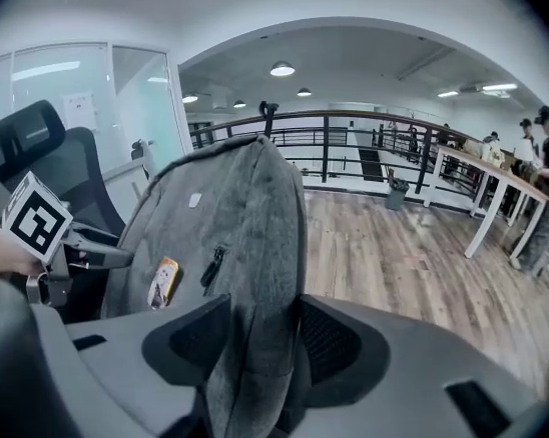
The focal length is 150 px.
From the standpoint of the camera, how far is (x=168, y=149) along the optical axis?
7.061 ft

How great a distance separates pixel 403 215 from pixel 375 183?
0.753 meters

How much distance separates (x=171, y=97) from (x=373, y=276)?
324.3 centimetres

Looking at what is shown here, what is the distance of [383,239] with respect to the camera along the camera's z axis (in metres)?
1.104

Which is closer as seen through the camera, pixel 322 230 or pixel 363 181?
pixel 322 230

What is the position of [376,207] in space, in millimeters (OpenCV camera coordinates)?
(1138, -133, 1532)

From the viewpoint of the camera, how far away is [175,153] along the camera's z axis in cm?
217.4

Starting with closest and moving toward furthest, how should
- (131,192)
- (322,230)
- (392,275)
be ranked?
1. (131,192)
2. (392,275)
3. (322,230)

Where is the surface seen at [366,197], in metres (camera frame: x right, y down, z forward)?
(1.146, -0.272, 1.742)

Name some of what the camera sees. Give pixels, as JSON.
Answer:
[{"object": "backpack", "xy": [231, 234]}]

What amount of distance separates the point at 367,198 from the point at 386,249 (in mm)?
900

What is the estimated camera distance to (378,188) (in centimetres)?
182.0

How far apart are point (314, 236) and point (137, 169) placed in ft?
3.914

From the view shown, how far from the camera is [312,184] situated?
6.697ft

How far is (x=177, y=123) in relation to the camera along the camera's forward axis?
74.21 inches

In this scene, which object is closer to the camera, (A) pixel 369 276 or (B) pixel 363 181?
(A) pixel 369 276

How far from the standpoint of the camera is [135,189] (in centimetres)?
42.8

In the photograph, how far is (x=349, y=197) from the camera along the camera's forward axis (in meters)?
1.758
